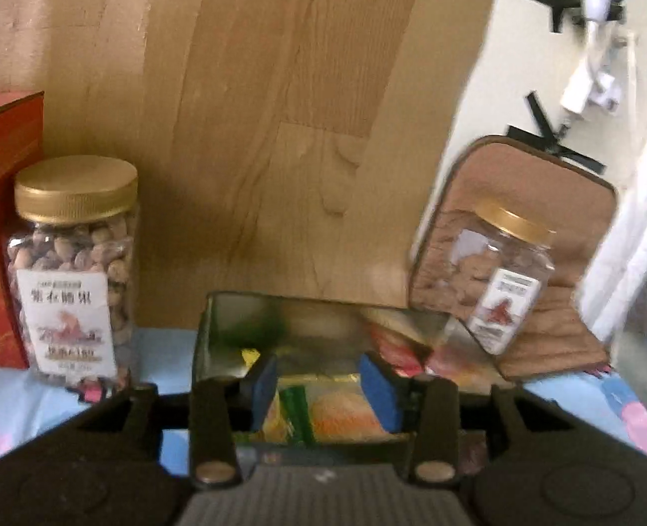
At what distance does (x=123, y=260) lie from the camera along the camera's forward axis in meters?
0.206

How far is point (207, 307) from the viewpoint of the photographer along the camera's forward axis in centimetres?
22.6

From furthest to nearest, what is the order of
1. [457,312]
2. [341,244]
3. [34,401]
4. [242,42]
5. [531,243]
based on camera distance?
[341,244]
[457,312]
[531,243]
[242,42]
[34,401]

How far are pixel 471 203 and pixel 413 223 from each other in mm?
69

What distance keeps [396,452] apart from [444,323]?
147 mm

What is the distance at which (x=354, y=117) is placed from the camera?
319 millimetres

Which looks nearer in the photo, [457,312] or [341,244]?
[457,312]

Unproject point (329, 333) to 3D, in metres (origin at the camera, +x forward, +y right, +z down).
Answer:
(0.276, 0.004, 0.053)

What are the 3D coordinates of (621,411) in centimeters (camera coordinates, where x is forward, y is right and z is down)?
(33.3, 38.3, 18.7)

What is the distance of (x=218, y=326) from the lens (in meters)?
0.237

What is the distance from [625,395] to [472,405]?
49.6 cm

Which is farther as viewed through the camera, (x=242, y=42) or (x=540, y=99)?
(x=540, y=99)

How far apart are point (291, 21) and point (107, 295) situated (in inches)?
9.79

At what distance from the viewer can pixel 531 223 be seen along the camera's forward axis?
0.308 metres

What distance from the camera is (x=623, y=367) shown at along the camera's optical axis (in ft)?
1.614

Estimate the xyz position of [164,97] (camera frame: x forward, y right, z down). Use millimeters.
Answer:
(266, -131, -138)

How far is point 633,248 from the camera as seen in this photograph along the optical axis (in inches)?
18.81

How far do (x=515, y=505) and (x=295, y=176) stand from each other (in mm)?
320

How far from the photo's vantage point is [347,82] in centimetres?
29.8

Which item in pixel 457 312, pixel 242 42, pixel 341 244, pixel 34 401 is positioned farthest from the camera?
pixel 341 244

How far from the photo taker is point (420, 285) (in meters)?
0.424

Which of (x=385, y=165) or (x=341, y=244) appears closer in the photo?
(x=385, y=165)

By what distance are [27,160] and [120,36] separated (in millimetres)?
124
